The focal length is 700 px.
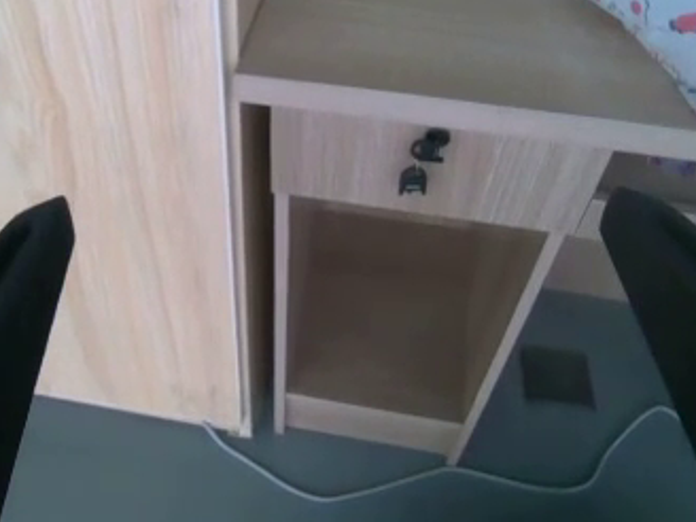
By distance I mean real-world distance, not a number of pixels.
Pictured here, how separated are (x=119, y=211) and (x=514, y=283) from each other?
1.465ft

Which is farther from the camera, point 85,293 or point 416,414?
point 416,414

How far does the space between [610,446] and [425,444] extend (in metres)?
0.286

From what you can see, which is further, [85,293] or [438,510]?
[438,510]

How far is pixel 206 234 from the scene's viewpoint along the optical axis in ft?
2.325

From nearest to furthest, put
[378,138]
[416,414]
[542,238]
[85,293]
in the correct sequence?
1. [378,138]
2. [542,238]
3. [85,293]
4. [416,414]

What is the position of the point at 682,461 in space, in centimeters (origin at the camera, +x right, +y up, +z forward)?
(50.2, -30.5, 112.9)

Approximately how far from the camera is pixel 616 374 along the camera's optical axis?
1.194m

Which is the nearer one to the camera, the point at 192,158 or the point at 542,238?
the point at 192,158

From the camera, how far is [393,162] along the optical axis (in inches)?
24.64

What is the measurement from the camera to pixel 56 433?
1050mm

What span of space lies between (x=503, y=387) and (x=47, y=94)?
845 millimetres

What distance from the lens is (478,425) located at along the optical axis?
1.121m

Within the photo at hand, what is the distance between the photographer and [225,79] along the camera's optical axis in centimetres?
56.8

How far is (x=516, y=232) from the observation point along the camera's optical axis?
2.771ft

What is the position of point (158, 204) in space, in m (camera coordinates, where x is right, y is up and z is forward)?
(-0.191, 0.055, 0.681)

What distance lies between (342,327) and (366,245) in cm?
16.9

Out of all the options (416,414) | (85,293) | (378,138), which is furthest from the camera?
(416,414)

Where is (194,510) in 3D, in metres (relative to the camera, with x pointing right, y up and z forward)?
(-0.228, -0.368, 1.011)

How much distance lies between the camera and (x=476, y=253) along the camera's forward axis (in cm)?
105.4

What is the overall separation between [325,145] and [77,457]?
70.0 cm

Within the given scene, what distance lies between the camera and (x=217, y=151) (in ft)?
2.043

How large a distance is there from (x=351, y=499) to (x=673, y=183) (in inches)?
25.27
